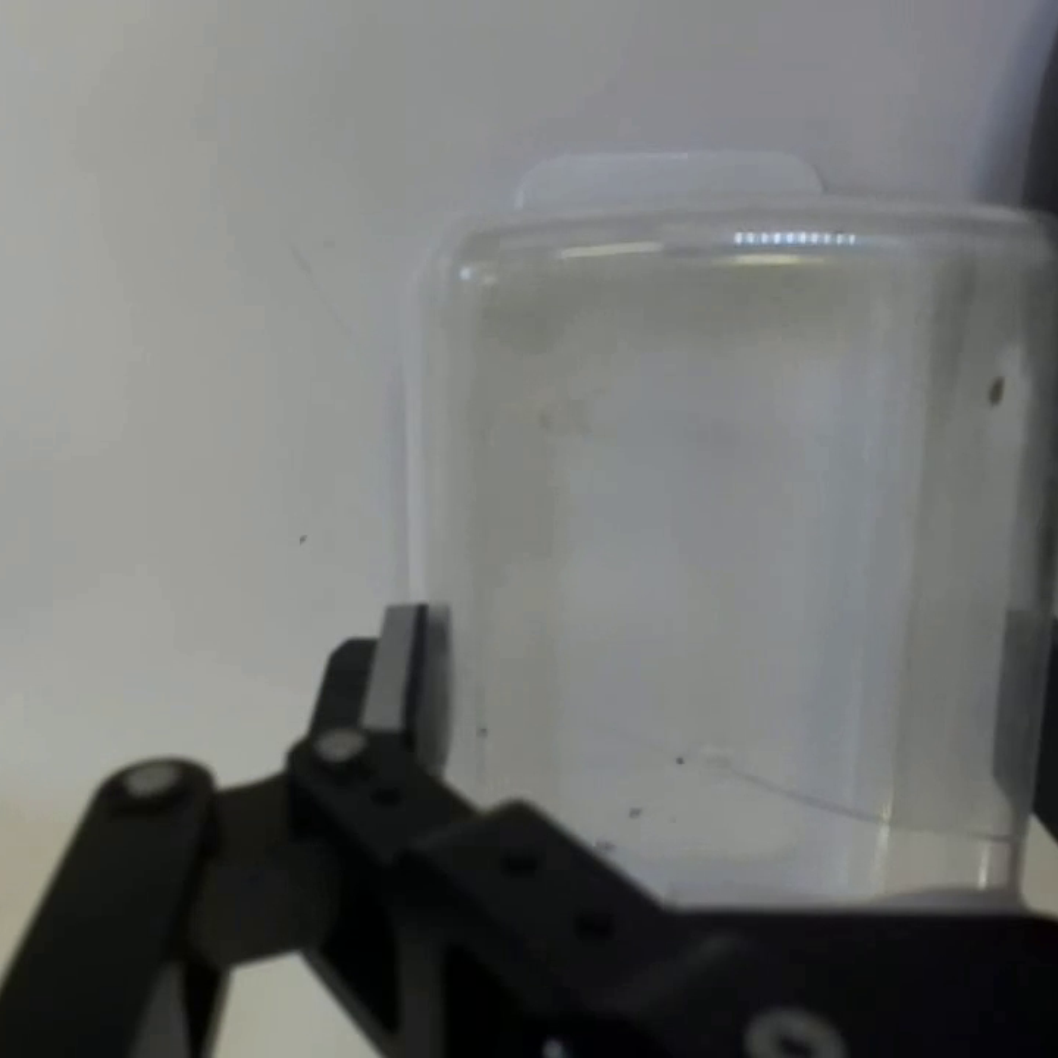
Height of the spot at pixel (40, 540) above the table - 0 millimetres
